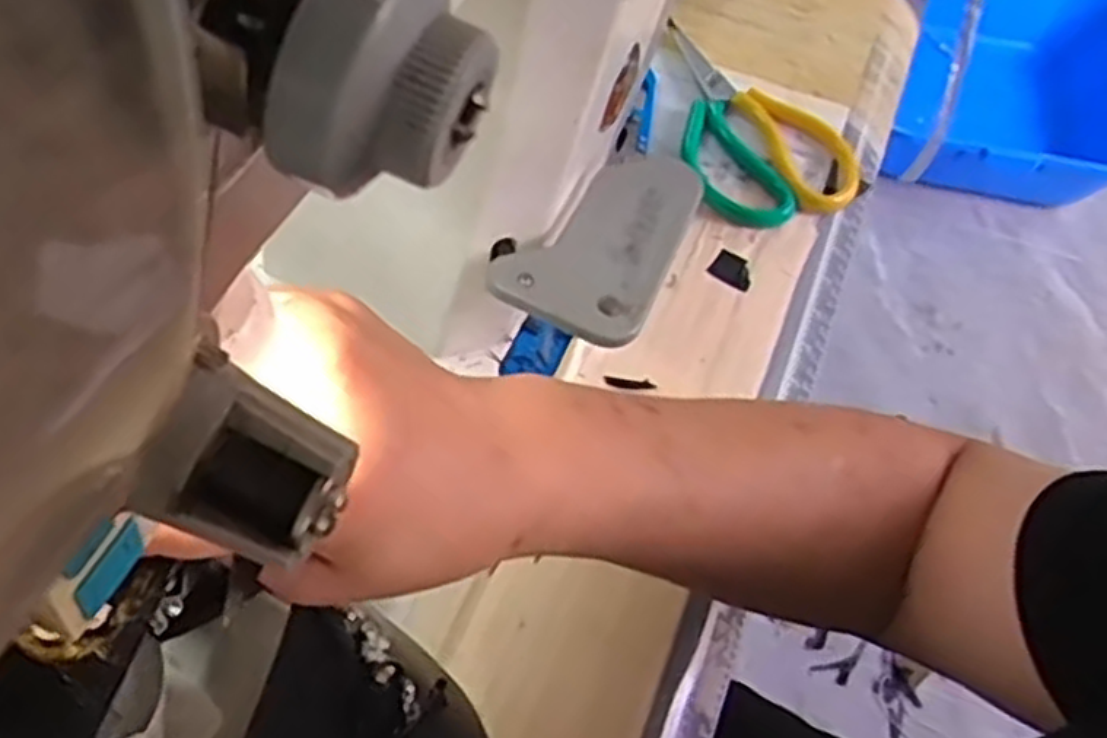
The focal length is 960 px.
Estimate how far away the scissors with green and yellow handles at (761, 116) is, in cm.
63.0
